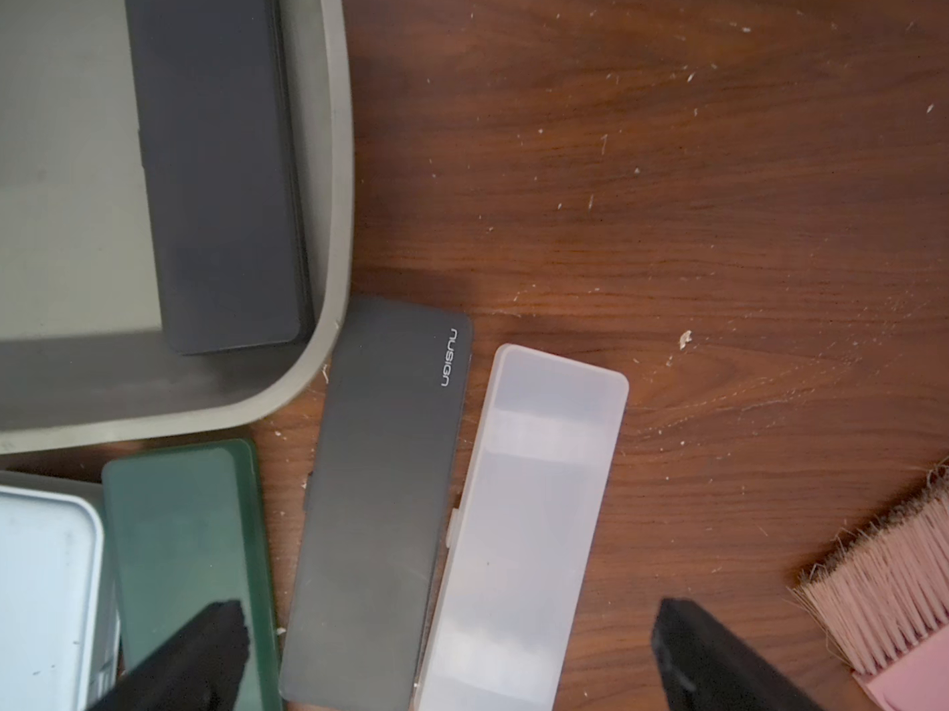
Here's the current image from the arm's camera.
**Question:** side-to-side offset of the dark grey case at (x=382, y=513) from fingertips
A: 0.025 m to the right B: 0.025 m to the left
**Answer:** B

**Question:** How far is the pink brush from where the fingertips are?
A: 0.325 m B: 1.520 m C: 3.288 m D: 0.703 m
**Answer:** A

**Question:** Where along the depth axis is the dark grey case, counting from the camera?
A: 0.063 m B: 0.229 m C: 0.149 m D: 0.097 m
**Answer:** B

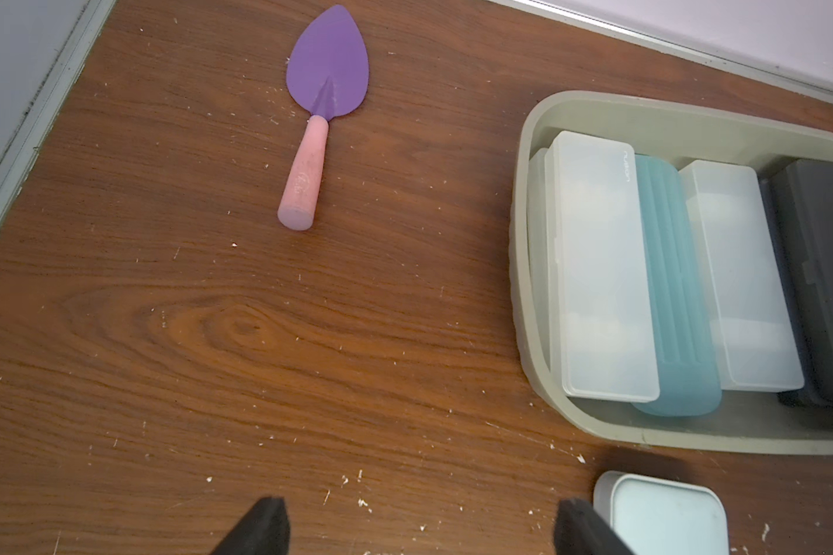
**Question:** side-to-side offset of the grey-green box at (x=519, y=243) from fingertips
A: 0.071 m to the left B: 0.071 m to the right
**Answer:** B

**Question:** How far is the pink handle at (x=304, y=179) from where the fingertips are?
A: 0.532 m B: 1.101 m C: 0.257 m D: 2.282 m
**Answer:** C

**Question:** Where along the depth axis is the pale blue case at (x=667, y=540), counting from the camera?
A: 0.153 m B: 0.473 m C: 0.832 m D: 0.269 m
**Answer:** D

